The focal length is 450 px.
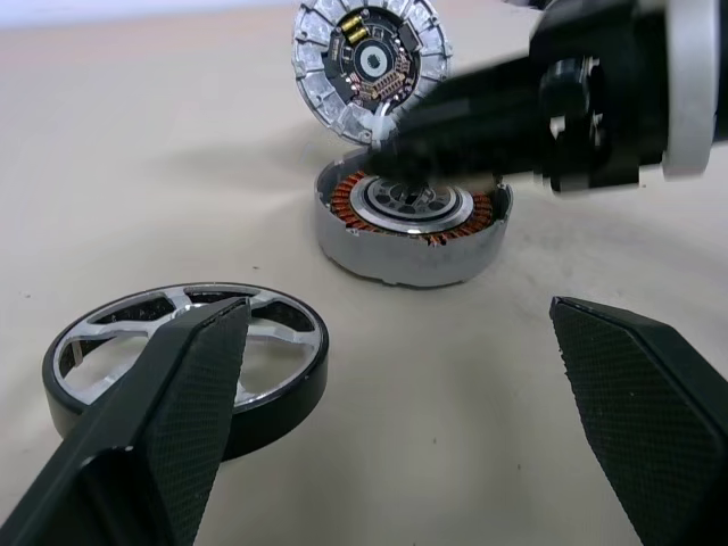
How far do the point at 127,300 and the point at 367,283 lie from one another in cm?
9.6

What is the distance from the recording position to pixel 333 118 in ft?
0.77

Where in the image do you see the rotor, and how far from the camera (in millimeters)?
(279,422), 114 millimeters

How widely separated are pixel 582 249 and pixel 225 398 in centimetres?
19.4

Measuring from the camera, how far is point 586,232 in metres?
0.23

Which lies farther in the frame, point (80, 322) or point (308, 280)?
point (308, 280)

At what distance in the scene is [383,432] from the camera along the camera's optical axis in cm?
14.0

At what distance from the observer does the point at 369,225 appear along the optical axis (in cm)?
19.8

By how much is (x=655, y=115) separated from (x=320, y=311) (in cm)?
13.3

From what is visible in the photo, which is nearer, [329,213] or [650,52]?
[650,52]

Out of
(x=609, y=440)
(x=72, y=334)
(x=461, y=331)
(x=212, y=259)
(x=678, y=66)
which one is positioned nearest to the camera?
(x=609, y=440)

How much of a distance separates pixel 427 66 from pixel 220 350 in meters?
0.22

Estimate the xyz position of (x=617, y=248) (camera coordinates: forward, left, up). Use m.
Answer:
(0.222, -0.125, 0.014)

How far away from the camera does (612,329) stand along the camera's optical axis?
8.0 centimetres

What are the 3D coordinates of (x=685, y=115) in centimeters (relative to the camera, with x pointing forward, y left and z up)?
(11.6, -8.4, 4.2)

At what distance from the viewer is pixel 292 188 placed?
0.27m

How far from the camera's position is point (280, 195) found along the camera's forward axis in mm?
260

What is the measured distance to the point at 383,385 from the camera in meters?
0.16

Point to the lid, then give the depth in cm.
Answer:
(369, 63), 23.9 cm

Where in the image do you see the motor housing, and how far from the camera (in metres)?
[410,222], 0.197 metres
